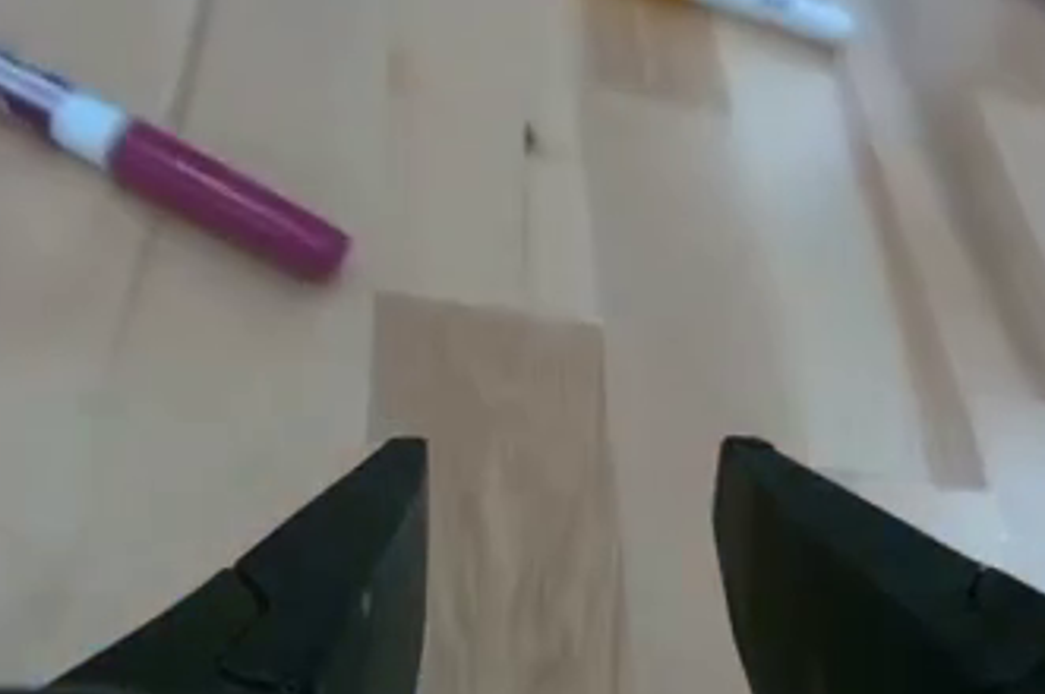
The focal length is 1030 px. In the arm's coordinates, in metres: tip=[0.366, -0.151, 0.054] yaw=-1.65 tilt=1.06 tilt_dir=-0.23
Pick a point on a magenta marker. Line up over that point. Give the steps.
Magenta marker: at (77, 118)
Spot straight below the gripper: (443, 692)
Offset right in the image ≈ -0.076 m
Offset up in the image ≈ 0.089 m
Image right, in the arm's axes = (cos(yaw), sin(yaw)) = (cos(-1.65), sin(-1.65)) = (-0.079, -0.997)
Image up, in the arm's axes = (-sin(yaw), cos(yaw)) = (0.997, -0.079)
Move = offset right · image right + offset up · image up = -0.076 · (-0.079, -0.997) + 0.089 · (0.997, -0.079) = (0.095, 0.069) m
New position = tip + move = (0.366, -0.151) + (0.095, 0.069) = (0.461, -0.082) m
Distance to move = √(0.095² + 0.069²) = 0.117 m
Lined up to begin with (within 0.02 m)? 0.117 ≥ 0.02, so no
